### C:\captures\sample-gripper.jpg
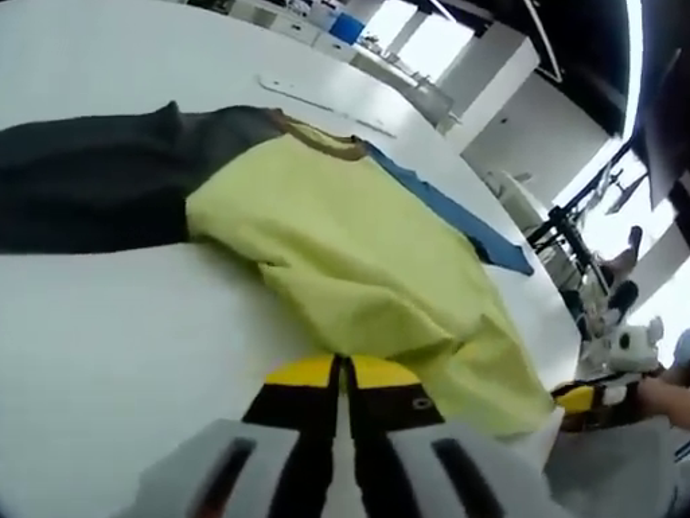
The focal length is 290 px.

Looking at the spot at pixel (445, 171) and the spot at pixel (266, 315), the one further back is the spot at pixel (445, 171).
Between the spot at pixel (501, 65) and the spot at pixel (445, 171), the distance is 430.5 centimetres.
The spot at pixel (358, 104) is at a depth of 52.9 centimetres.
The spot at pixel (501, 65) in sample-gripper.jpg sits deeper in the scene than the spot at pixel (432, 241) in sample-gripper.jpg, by 278.6 centimetres.
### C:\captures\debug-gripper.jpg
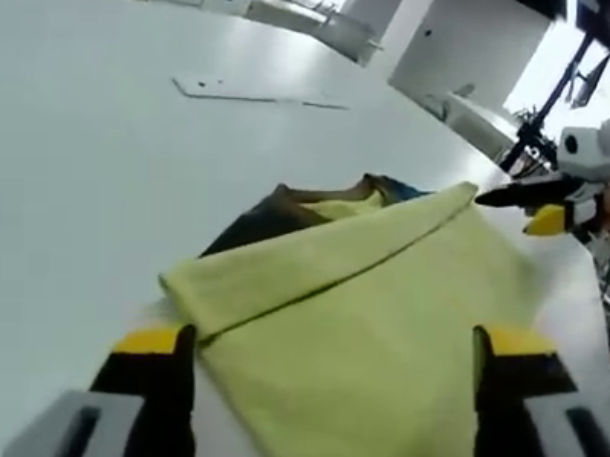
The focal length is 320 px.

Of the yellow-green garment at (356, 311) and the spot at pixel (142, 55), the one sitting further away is the spot at pixel (142, 55).
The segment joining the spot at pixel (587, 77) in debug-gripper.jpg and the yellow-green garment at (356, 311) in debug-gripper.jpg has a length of 211.8 centimetres.
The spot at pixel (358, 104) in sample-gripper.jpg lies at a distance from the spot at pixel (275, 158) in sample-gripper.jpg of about 38.6 centimetres.
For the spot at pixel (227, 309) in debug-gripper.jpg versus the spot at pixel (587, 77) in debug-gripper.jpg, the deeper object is the spot at pixel (587, 77) in debug-gripper.jpg.
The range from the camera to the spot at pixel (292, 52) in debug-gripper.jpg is 68.5 centimetres.
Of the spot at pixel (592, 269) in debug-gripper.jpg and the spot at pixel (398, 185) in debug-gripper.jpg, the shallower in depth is the spot at pixel (398, 185) in debug-gripper.jpg.
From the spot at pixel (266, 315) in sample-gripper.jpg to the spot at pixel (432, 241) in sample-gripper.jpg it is 21.7 centimetres.
